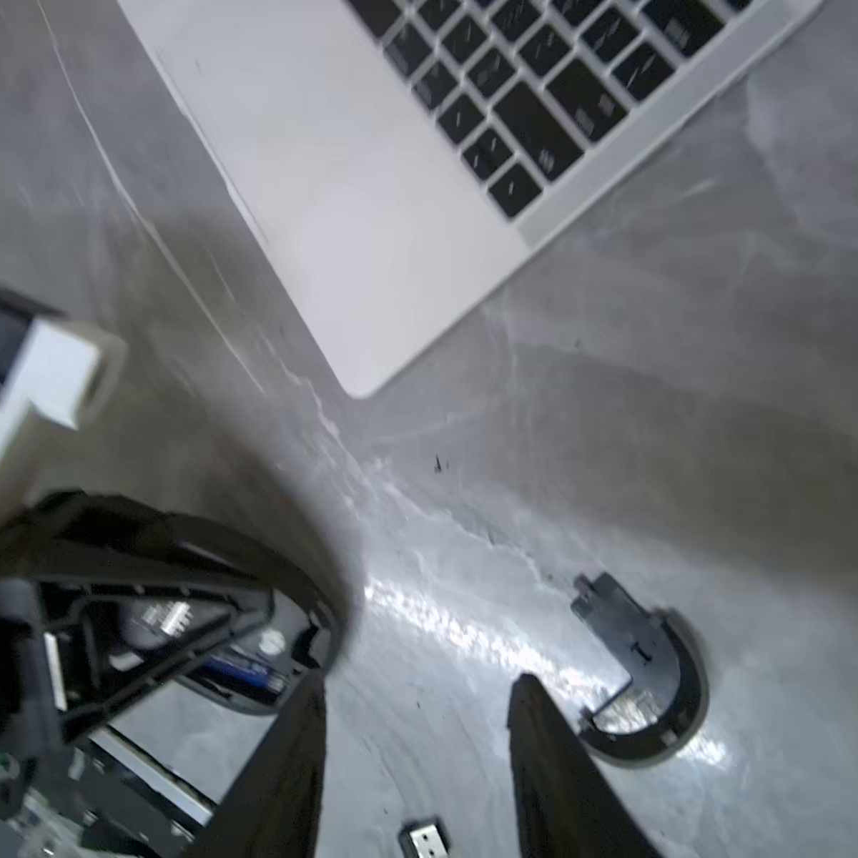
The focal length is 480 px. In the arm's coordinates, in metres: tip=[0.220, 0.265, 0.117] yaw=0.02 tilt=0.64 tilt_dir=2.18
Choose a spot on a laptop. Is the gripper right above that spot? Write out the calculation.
Laptop: at (414, 135)
Going straight down, the gripper lands at: (519, 578)
Offset right in the picture ≈ -0.041 m
Offset up in the picture ≈ 0.172 m
Picture right, in the arm's axes = (cos(yaw), sin(yaw)) = (cos(0.02), sin(0.02)) = (1.000, 0.020)
Picture up, in the arm's axes = (-sin(yaw), cos(yaw)) = (-0.020, 1.000)
Move = offset right · picture right + offset up · picture up = -0.041 · (1.000, 0.020) + 0.172 · (-0.020, 1.000) = (-0.044, 0.171) m
Goal = tip + move = (0.220, 0.265) + (-0.044, 0.171) = (0.176, 0.436) m
Length of the move = √((-0.044)² + 0.171²) = 0.177 m
Lined up (within 0.02 m)? 0.177 ≥ 0.02, so no
